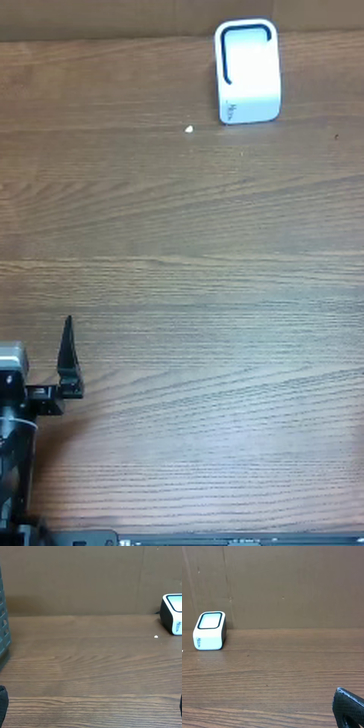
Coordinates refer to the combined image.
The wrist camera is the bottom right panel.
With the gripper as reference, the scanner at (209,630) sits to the left.
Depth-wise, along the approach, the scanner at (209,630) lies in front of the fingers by 0.389 metres.
